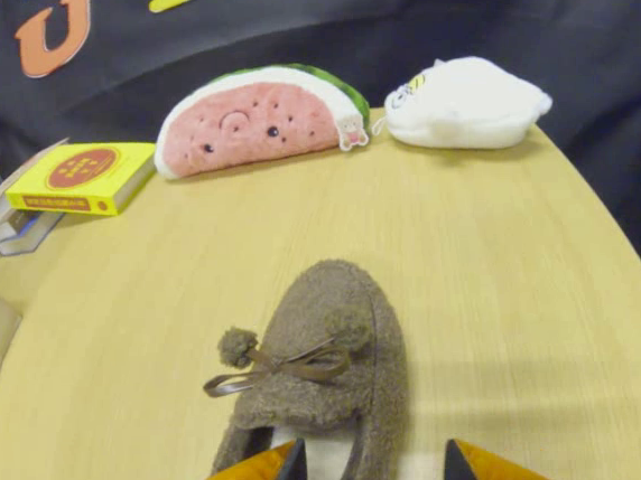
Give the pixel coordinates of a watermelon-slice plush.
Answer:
(256, 123)

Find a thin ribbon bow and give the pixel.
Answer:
(289, 367)

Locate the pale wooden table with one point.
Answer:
(536, 326)

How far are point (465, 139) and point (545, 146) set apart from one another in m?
0.155

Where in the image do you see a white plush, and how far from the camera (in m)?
(467, 104), 0.365 m

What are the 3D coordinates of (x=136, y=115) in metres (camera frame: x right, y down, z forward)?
(-0.475, -0.367, 0.764)

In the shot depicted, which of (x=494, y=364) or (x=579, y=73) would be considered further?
(x=579, y=73)

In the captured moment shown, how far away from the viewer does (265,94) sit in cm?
43.2

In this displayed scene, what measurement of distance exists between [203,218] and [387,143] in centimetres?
28.0

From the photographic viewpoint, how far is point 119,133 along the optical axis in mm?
799

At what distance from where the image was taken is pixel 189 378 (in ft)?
0.766

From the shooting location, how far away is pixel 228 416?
7.93 inches

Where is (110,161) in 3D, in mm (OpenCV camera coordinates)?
(-385, -173, 555)

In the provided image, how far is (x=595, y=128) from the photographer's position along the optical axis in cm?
60.3

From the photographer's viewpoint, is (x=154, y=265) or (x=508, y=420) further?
(x=154, y=265)

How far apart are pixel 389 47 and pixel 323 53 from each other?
0.432 ft

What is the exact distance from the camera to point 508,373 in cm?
18.2

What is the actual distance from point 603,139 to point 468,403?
0.805 meters

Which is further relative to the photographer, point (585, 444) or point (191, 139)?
point (191, 139)

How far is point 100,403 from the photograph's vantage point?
228 millimetres

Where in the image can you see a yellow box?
[84, 177]

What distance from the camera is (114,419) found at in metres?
0.213

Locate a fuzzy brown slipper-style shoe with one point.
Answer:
(333, 382)
